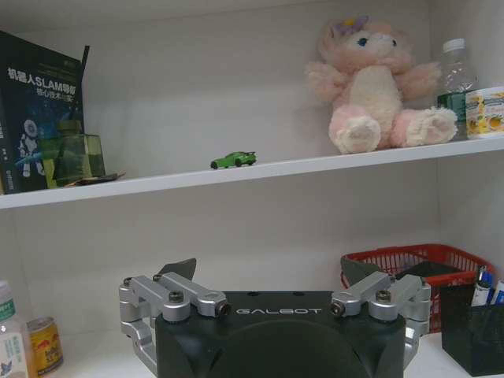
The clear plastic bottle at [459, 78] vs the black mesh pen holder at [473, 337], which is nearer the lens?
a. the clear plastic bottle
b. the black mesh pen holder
b
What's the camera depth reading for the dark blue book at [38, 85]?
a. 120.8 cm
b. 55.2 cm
b
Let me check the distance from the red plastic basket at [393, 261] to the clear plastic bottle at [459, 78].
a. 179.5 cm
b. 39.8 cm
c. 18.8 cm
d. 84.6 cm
b
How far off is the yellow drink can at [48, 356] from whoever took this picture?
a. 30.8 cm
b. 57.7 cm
b
